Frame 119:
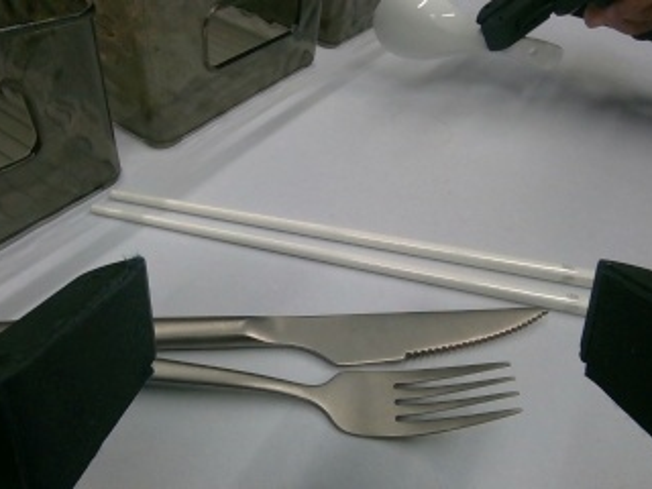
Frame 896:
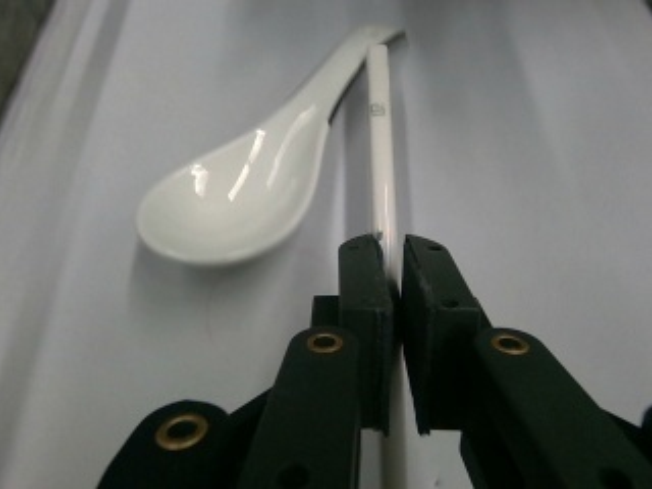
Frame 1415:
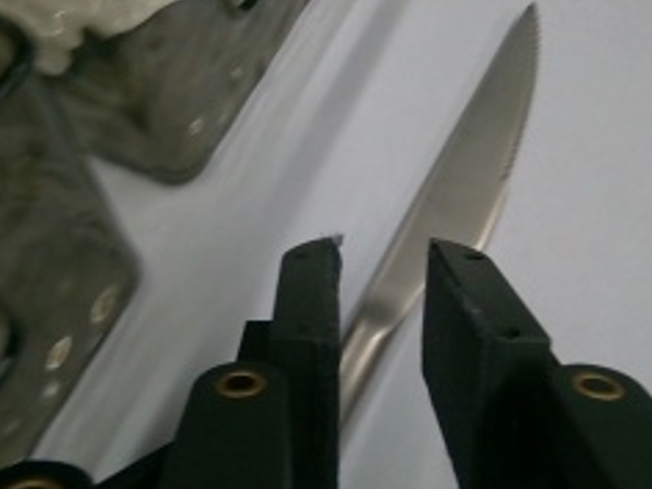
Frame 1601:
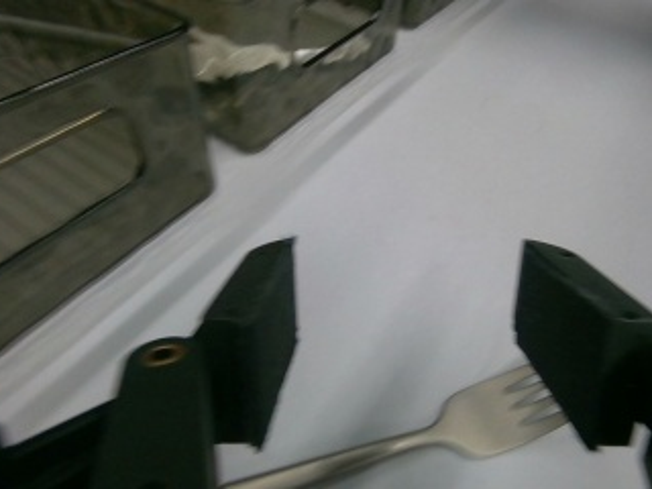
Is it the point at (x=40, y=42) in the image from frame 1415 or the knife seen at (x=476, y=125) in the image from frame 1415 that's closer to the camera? the point at (x=40, y=42) in the image from frame 1415
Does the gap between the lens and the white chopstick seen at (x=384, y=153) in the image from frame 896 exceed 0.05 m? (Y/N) Y
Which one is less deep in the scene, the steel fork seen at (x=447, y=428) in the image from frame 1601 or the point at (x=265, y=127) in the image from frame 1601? the steel fork seen at (x=447, y=428) in the image from frame 1601
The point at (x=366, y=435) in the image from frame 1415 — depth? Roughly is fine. 0.14 m
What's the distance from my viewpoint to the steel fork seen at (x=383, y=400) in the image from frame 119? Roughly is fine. 0.16 m
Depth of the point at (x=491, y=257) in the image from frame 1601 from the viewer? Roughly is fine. 0.19 m
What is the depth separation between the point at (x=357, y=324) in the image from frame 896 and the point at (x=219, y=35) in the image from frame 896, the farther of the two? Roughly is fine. 0.11 m
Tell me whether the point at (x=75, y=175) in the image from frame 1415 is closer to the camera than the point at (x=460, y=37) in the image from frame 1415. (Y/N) Y
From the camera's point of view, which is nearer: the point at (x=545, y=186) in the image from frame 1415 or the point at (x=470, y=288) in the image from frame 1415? the point at (x=470, y=288) in the image from frame 1415
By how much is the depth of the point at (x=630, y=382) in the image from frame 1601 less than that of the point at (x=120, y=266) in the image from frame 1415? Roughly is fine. 0.08 m
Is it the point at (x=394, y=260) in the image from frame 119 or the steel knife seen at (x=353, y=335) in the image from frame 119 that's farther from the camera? the point at (x=394, y=260) in the image from frame 119
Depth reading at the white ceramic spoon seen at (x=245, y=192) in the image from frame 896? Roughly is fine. 0.14 m
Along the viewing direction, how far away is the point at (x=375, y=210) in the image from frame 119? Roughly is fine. 0.23 m
